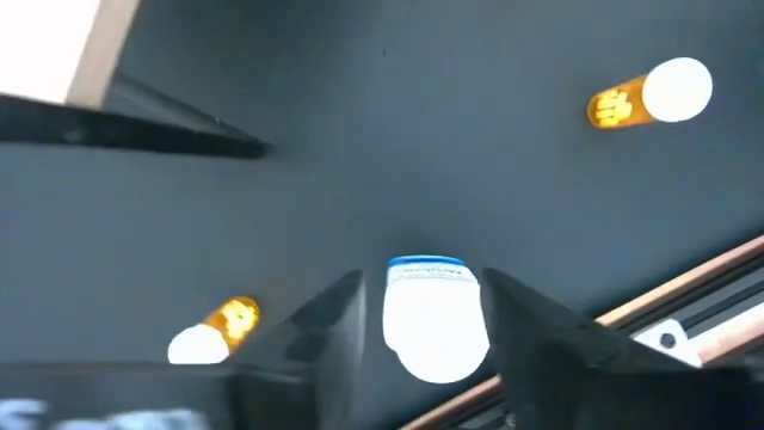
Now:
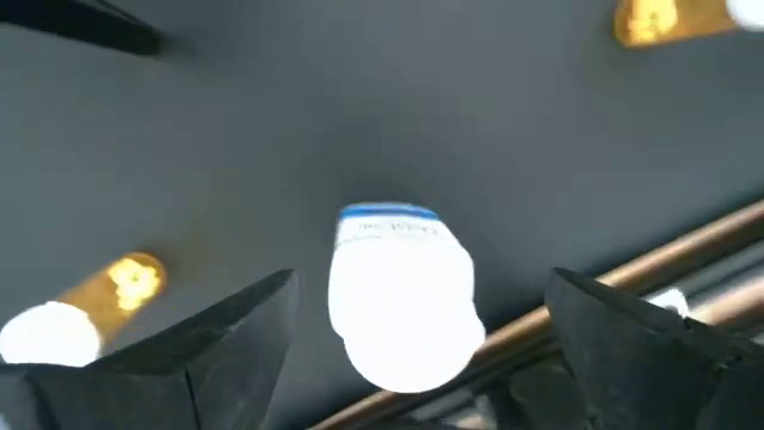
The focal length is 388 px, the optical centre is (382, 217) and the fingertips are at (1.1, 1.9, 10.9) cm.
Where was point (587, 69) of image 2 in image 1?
[573, 147]
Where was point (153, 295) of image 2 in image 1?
[251, 328]
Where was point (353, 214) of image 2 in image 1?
[399, 262]
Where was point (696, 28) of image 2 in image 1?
[644, 117]
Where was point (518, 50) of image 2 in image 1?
[517, 136]
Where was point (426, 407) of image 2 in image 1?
[471, 422]
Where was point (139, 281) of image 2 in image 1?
[242, 317]
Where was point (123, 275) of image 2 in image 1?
[231, 313]
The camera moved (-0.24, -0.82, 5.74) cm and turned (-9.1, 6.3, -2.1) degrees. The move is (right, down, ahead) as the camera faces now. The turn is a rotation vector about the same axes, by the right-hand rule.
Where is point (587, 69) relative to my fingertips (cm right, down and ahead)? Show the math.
In image 1: (573, 147)
Lens distortion: small
With the camera's turn undone = (573, 147) rotated by (9.1, -6.3, 2.1) degrees = (532, 92)
Disparity in x = 532 - 587 = -55 px
Pixels from centre = 532 - 382 = 150 px
Depth = (focal length × move right - pixels from centre × move ahead) / disparity = (388 × (-0.24) - 150 × 5.74) / (-55) = (-93.12 - 861) / (-55) = -954.12 / (-55) = 17.3 cm
Right of the camera = (x - centre x) × depth / focal length = (587 - 382) × 17.3 / 388 = 9.1 cm
Down from the camera = (y - centre y) × depth / focal length = (69 - 217) × 17.3 / 388 = -6.6 cm
From the fingertips = (right, down, depth) - fingertips = (9.1, -6.6, 17.3) - (1.1, 1.9, 10.9) = (8.0, -8.5, 6.4) cm
Would the fingertips close on that exact spot? no
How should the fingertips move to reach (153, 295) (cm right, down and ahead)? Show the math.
In image 1: (251, 328)
Lens distortion: small
With the camera's turn undone = (251, 328) rotated by (9.1, -6.3, 2.1) degrees = (203, 261)
Disparity in x = 203 - 153 = 50 px
Pixels from centre = 203 - 382 = -179 px
Depth = (focal length × move right - pixels from centre × move ahead) / disparity = (388 × (-0.24) - (-179) × 5.74) / 50 = (-93.12 - (-1027.46)) / 50 = 934.34 / 50 = 18.7 cm
Right of the camera ≈ -11.2 cm
Down from the camera ≈ 3.8 cm
From the fingertips = (right, down, depth) - fingertips = (-11.2, 3.8, 18.7) - (1.1, 1.9, 10.9) = (-12.3, 1.9, 7.8) cm
Would the fingertips close on that exact spot? no
